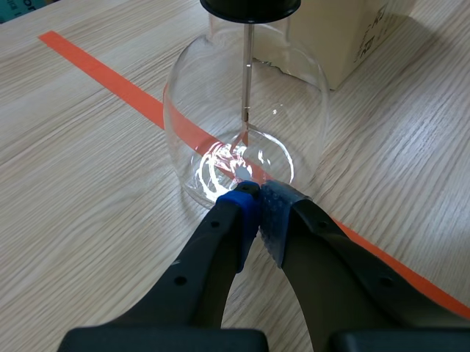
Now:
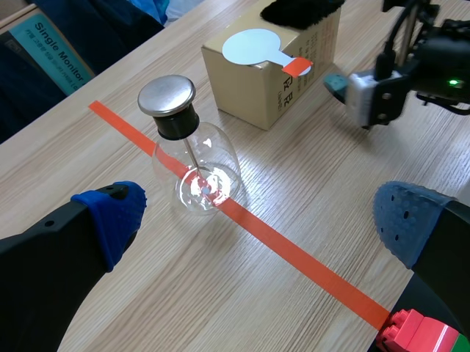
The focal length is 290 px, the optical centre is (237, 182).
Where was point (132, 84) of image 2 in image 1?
[113, 15]
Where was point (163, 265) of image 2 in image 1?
hidden
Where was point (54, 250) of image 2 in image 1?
on the gripper
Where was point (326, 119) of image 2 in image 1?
[421, 83]
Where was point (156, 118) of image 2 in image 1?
out of view
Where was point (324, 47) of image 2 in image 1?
out of view
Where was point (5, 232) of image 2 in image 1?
out of view
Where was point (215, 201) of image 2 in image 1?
hidden
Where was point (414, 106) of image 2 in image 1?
out of view
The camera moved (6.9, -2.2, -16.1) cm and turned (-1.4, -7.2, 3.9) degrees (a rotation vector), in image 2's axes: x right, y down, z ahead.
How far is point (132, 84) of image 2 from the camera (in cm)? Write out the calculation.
Match in image 1: (113, 15)
Lens distortion: small
Without the rotation = (113, 15) rotated by (1.4, 7.2, -3.9) degrees = (142, 21)
Disparity in y = 21 - 84 = -63 px
Pixels from centre = 21 - 182 = -161 px
Depth = (focal length * move down - pixels from centre * move ahead) / disparity = (290 * (-2.2) - (-161) * (-16.1)) / (-63) = (-638 - 2592.1) / (-63) = -3230.1 / (-63) = 51.3 cm
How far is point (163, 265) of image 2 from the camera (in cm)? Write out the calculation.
Match in image 1: hidden, so can't triangulate
Depth ~ 32.3 cm
